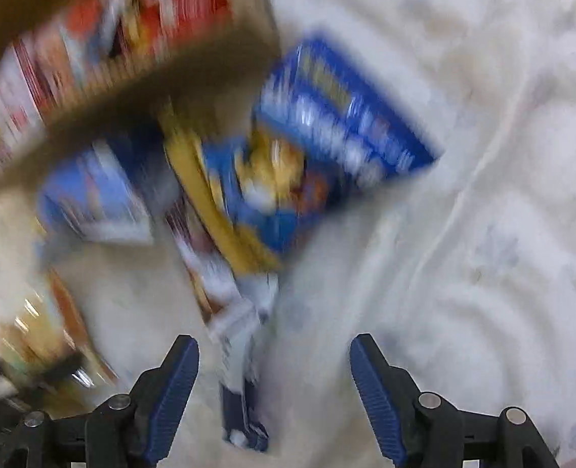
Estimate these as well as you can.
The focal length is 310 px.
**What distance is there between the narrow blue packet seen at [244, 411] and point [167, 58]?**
About 16.4 cm

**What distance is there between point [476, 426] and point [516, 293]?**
About 7.9 cm

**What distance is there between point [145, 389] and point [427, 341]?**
About 11.6 cm

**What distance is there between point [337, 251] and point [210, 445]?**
About 13.0 cm

